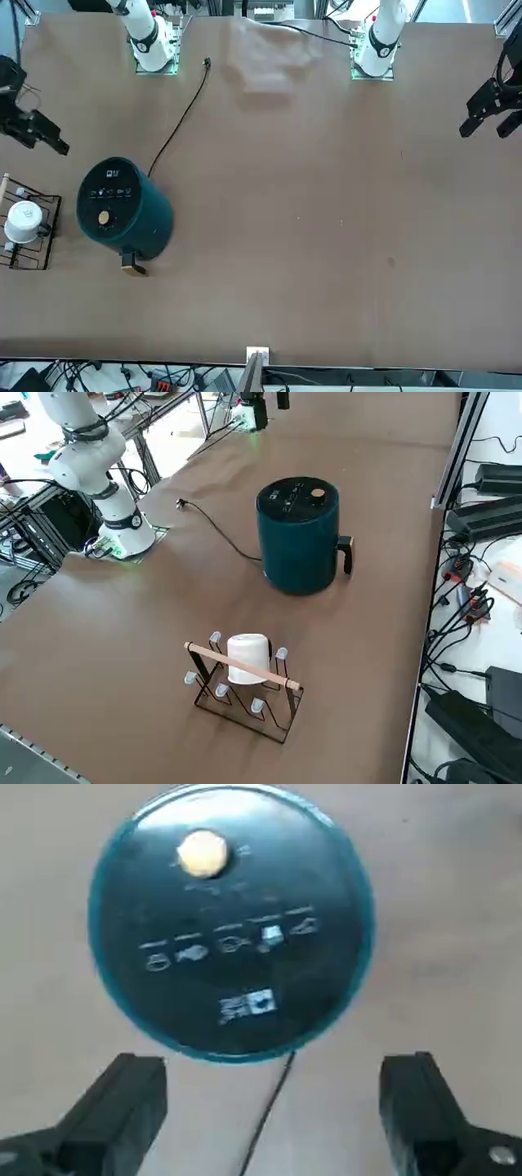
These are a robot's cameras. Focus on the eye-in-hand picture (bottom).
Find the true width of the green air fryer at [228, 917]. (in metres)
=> 0.209
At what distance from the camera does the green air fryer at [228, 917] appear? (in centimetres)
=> 36.2
